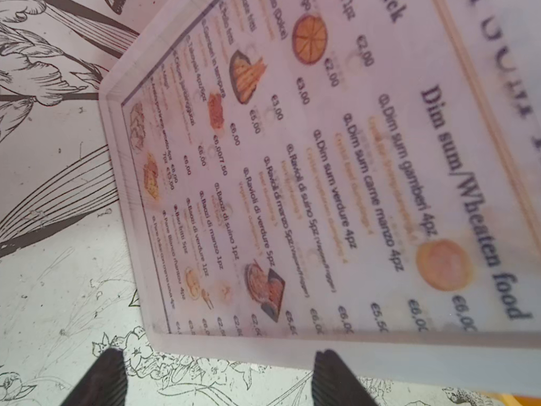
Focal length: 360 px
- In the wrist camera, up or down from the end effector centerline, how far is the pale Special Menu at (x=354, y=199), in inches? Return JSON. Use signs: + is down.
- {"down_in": -1}
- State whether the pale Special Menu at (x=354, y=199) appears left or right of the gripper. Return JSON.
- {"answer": "right"}
